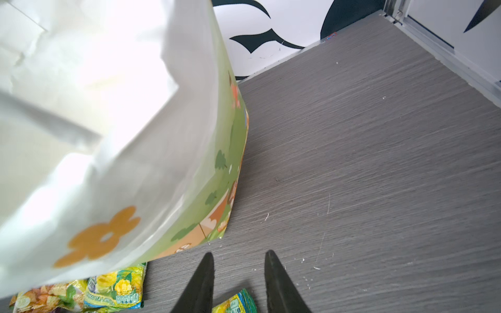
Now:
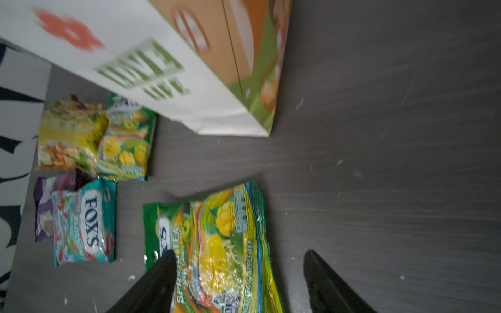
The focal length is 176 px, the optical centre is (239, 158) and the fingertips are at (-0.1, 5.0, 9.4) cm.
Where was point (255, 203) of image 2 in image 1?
[249, 311]
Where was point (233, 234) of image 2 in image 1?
out of view
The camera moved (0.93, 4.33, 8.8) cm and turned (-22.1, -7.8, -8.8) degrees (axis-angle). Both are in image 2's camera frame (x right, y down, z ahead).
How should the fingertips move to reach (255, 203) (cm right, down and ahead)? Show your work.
Same point in image 1: (249, 311)
Lens distortion: small, but non-square pixels can throw off triangulation
Depth ≈ 18.7 cm
Right of the camera ≈ 1.7 cm
Down from the camera ≈ 4.5 cm
Offset = (right, down, depth) − fingertips = (1.7, 4.5, 18.7) − (-0.1, 5.0, 9.4) = (1.8, -0.5, 9.3) cm
Between the fingers? no
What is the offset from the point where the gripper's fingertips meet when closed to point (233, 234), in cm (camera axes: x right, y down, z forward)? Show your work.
Same point in image 1: out of view, so can't triangulate
Depth ≈ 17.6 cm
Right of the camera ≈ -0.6 cm
Down from the camera ≈ 7.1 cm
Offset = (right, down, depth) − fingertips = (-0.6, 7.1, 17.6) − (-0.1, 5.0, 9.4) = (-0.5, 2.1, 8.2) cm
Between the fingers? no
